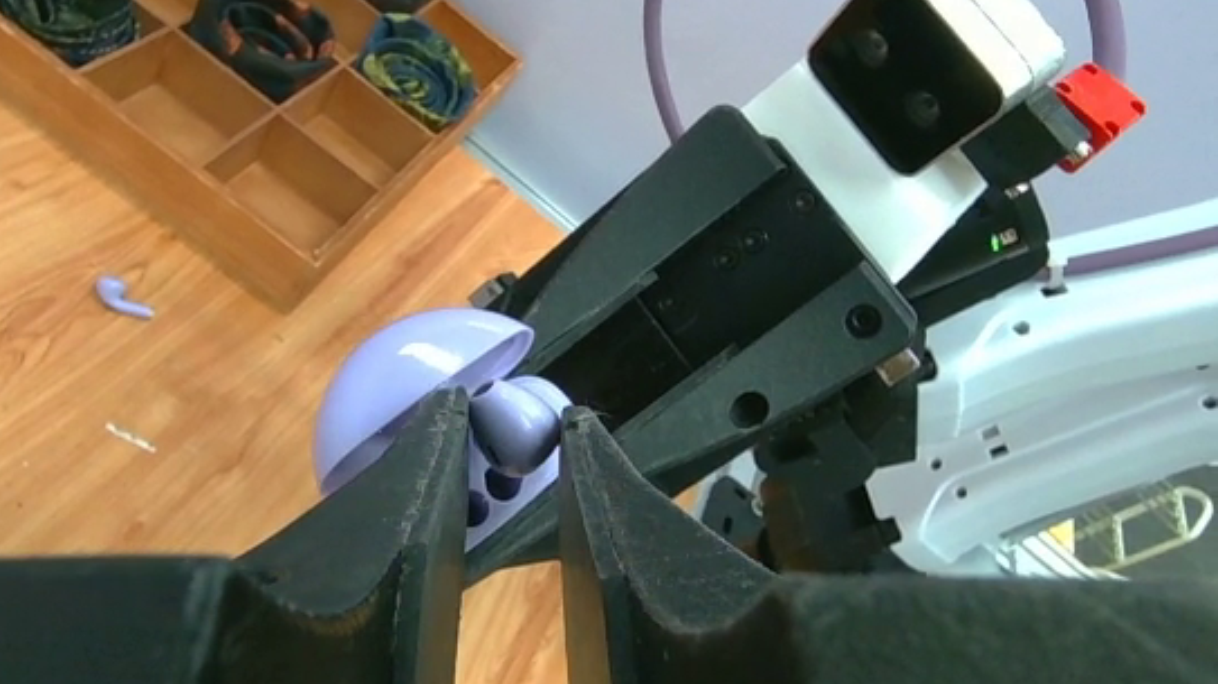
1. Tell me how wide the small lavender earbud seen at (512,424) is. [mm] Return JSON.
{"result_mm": 16}
